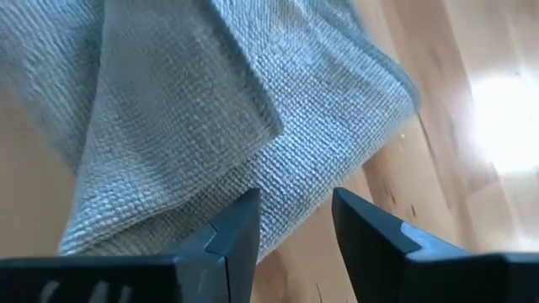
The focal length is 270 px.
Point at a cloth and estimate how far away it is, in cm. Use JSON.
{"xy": [163, 84], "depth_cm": 10.2}
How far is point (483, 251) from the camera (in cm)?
16.4
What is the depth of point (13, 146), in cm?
10.7
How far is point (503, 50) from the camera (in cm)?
17.4
